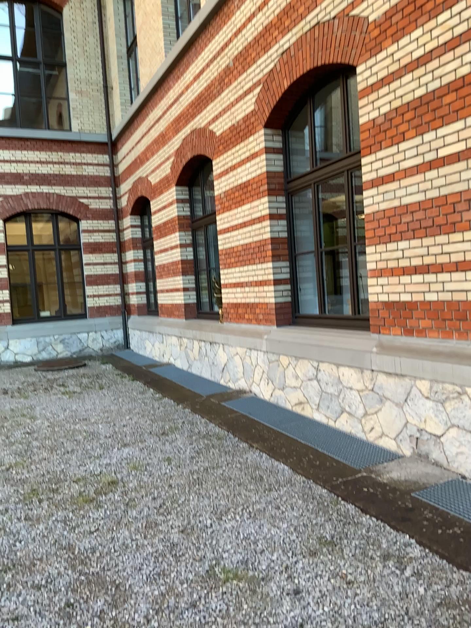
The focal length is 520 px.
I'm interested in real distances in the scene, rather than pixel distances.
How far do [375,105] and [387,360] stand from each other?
215 cm

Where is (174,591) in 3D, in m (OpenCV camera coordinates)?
(-0.30, 1.42, 2.60)

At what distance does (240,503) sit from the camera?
140 inches

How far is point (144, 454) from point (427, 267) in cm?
289

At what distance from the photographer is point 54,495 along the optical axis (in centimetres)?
387

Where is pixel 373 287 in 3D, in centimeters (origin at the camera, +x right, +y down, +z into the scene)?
(124, -18, 464)

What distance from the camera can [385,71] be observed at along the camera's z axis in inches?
167

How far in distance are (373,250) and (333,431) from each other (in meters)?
1.72

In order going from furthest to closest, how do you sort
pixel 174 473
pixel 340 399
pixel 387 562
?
pixel 340 399, pixel 174 473, pixel 387 562

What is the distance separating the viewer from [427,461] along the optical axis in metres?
3.98

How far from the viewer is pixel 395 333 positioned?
443 centimetres

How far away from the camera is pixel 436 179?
383 cm

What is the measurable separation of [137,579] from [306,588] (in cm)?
89

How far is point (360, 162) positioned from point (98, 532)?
3545 millimetres

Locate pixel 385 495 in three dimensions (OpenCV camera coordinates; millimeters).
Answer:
(1005, 1256, 3461)

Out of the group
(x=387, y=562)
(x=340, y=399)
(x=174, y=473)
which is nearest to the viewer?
(x=387, y=562)

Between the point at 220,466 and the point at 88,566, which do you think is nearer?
the point at 88,566

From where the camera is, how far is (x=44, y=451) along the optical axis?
4.84m

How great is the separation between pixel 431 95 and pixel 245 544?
333 cm

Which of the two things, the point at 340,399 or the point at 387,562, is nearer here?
the point at 387,562

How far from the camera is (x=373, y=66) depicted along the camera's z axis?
4.38 m

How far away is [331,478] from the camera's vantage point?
383 cm
